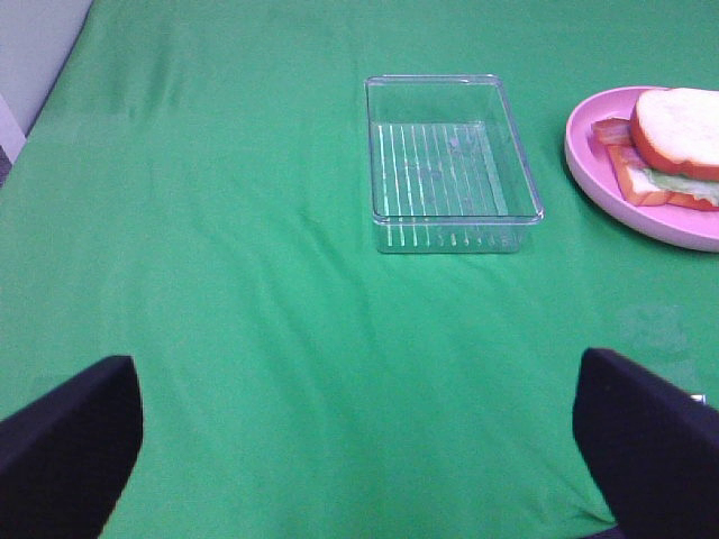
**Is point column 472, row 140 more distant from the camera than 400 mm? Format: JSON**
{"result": true}

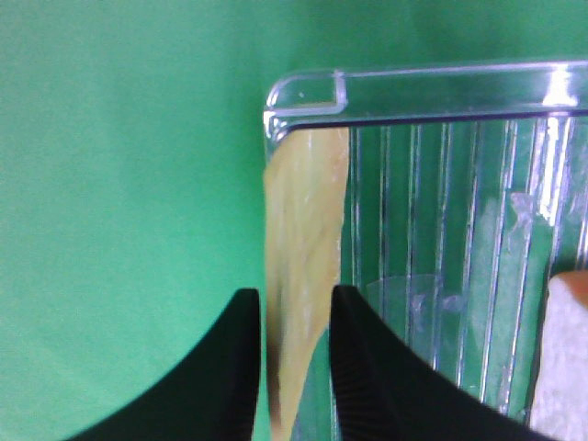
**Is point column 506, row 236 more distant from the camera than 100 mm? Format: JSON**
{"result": true}

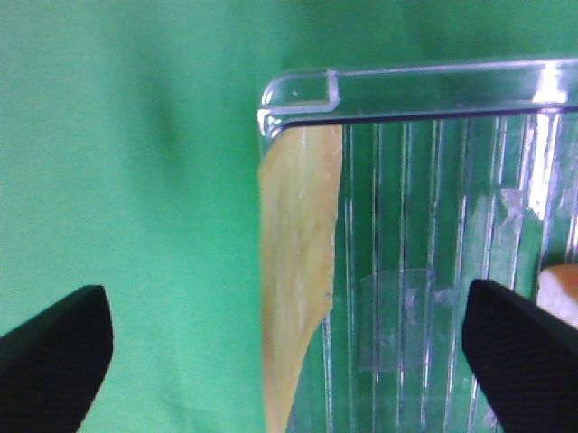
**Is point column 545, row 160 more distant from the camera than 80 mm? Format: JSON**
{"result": true}

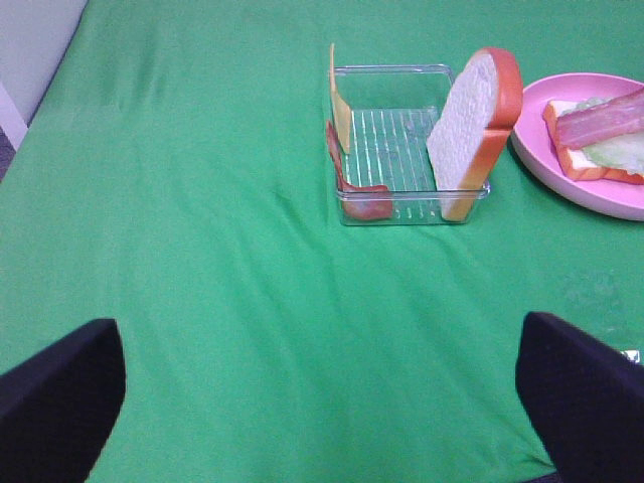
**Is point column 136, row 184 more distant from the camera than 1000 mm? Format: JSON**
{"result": false}

